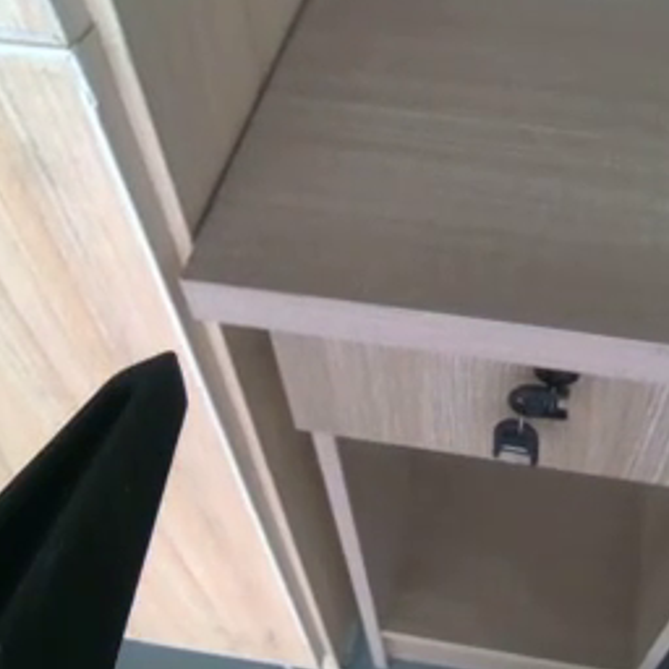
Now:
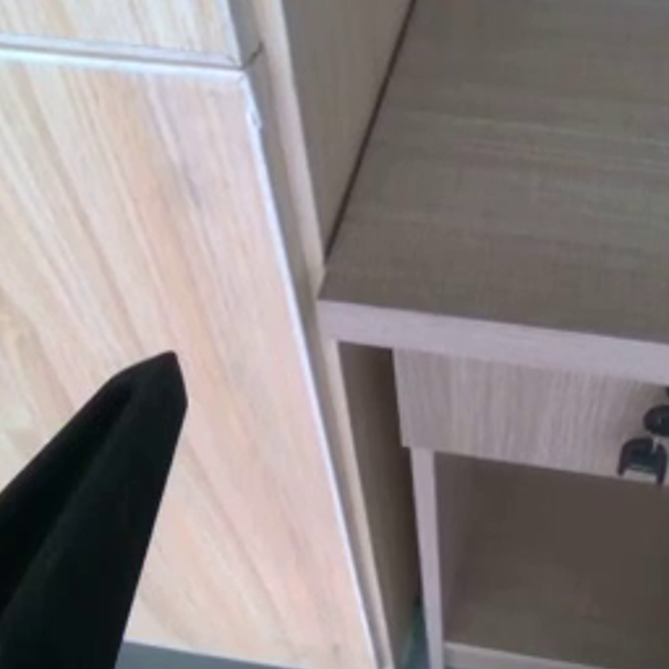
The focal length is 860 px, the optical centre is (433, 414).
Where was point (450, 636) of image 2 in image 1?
[387, 625]
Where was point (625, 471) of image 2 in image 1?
[500, 453]
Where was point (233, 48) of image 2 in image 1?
[57, 27]
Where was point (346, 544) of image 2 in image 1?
[260, 529]
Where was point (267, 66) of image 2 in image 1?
[101, 45]
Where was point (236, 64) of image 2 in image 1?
[62, 42]
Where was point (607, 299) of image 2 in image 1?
[465, 279]
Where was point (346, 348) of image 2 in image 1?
[228, 331]
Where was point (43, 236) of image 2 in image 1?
out of view
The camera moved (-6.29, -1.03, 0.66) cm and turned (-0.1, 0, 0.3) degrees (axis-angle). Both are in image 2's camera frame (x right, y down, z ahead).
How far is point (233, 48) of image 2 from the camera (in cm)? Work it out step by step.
Match in image 1: (57, 27)
Lens distortion: small
Corrected for the turn = (57, 27) rotated by (0.1, 0, -0.3) degrees = (55, 27)
Disparity in x = 55 - 233 = -178 px
Pixels from centre = 55 - 433 = -378 px
Depth = (focal length * move right - pixels from centre * move ahead) / disparity = (860 * (-6.29) - (-378) * 0.66) / (-178) = (-5409.4 - (-249.48)) / (-178) = -5159.92 / (-178) = 29.0 cm
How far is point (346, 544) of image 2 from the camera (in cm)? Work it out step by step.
Match in image 1: (260, 529)
Lens distortion: small
Corrected for the turn = (260, 529) rotated by (0.1, 0, -0.3) degrees = (261, 528)
Disparity in x = 261 - 346 = -85 px
Pixels from centre = 261 - 433 = -172 px
Depth = (focal length * move right - pixels from centre * move ahead) / disparity = (860 * (-6.29) - (-172) * 0.66) / (-85) = (-5409.4 - (-113.52)) / (-85) = -5295.88 / (-85) = 62.3 cm
